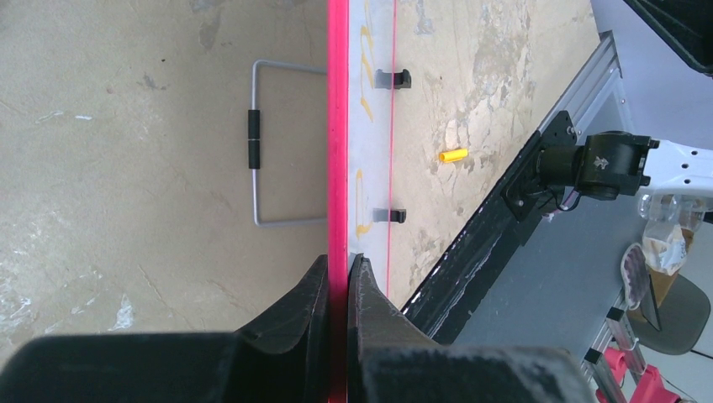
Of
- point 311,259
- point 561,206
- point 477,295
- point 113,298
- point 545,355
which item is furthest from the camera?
point 561,206

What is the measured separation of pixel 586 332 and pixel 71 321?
34.62 inches

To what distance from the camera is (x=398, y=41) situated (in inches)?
15.98

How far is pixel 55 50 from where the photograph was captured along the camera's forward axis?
24.9 cm

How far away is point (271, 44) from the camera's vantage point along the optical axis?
12.94 inches

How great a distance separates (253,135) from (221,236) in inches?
3.80

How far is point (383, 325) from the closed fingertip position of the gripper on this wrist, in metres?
0.070

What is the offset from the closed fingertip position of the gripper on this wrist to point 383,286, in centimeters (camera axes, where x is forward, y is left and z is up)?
(29.0, -3.4, -7.5)

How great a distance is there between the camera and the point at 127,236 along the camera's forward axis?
28.8 cm

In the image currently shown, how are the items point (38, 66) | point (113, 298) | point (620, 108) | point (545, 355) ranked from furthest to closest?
1. point (620, 108)
2. point (113, 298)
3. point (38, 66)
4. point (545, 355)

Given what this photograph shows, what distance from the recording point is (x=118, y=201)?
0.923 ft

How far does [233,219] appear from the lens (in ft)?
1.091

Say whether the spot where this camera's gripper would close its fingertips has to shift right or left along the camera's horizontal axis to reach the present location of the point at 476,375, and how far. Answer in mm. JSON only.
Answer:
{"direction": "right", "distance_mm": 18}

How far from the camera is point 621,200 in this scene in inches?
30.40

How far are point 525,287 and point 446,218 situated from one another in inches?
9.41

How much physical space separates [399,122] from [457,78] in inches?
4.34

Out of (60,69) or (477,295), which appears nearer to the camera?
(60,69)

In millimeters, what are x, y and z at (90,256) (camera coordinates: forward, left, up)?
(276, 210, -40)

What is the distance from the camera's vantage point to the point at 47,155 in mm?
254

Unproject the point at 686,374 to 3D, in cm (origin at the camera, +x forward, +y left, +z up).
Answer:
(154.7, -140.2, -73.6)

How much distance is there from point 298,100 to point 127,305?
0.234m

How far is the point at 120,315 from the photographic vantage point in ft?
0.959

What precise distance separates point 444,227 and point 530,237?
7.96 inches

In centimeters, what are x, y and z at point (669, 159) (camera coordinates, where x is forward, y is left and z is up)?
(43.2, -37.2, 5.5)

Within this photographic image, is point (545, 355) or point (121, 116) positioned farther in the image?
point (121, 116)

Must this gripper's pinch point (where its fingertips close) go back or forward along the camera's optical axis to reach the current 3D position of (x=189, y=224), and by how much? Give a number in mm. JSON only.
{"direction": "forward", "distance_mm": 164}
